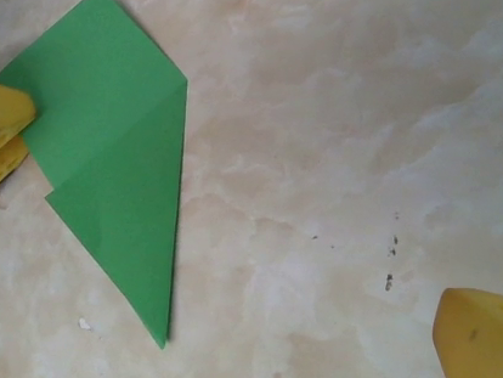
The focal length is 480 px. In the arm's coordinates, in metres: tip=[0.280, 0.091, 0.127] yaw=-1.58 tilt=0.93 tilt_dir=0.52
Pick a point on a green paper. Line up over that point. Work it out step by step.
Green paper: at (105, 139)
Where the gripper would land: (367, 300)
Error right in the picture: about -0.130 m
Error up in the picture: about 0.084 m
Picture right, in the arm's axes = (cos(yaw), sin(yaw)) = (cos(-1.58), sin(-1.58)) = (-0.009, -1.000)
Picture up, in the arm's axes = (-sin(yaw), cos(yaw)) = (1.000, -0.009)
Move = error right * picture right + error up * picture up = -0.130 * (-0.009, -1.000) + 0.084 * (1.000, -0.009) = (0.085, 0.129) m
New position = tip + move = (0.280, 0.091) + (0.085, 0.129) = (0.365, 0.220) m
Distance to move = sqrt(0.085^2 + 0.129^2) = 0.154 m
Lined up before moving (within 0.02 m)? 0.154 >= 0.02, so no
